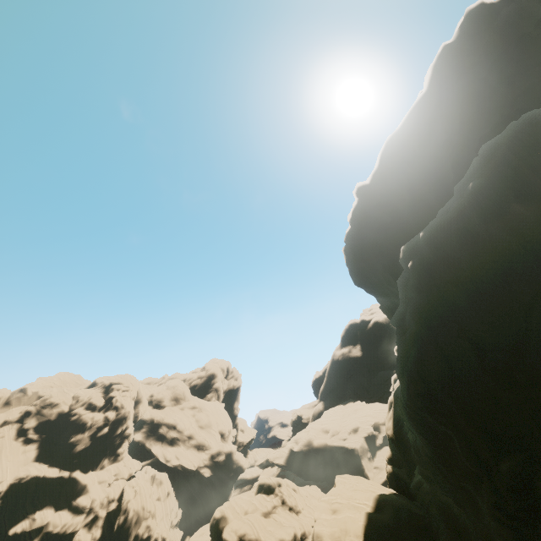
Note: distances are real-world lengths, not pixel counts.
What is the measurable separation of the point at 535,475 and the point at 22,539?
64984 millimetres

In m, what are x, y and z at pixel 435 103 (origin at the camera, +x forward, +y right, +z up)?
(29.52, 18.03, 18.22)

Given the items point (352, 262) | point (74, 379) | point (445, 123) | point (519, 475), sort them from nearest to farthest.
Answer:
point (519, 475) → point (445, 123) → point (352, 262) → point (74, 379)

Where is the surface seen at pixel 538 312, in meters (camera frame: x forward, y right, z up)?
(10.74, 10.62, -1.66)

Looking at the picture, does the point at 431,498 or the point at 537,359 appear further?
the point at 431,498

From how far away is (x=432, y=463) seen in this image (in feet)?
45.2

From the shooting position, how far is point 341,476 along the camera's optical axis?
105 ft

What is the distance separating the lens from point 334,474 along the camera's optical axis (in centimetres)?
6391

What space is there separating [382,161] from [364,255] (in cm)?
1313

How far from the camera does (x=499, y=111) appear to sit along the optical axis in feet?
80.8

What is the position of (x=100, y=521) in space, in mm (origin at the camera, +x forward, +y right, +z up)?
(44500, -28021, -41232)

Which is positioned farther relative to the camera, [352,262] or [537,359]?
[352,262]

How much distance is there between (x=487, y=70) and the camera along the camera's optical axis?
2531 centimetres

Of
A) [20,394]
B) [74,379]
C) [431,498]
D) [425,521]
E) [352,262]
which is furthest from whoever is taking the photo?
[74,379]

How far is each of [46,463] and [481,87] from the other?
268 ft

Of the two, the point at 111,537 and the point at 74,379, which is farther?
the point at 74,379

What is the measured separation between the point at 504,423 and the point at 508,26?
3384 centimetres

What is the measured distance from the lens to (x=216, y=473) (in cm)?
6812

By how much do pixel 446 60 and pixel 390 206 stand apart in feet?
52.5

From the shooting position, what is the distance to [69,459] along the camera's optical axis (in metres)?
49.2

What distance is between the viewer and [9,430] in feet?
167

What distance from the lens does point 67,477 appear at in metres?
47.3

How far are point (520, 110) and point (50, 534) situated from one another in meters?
80.6
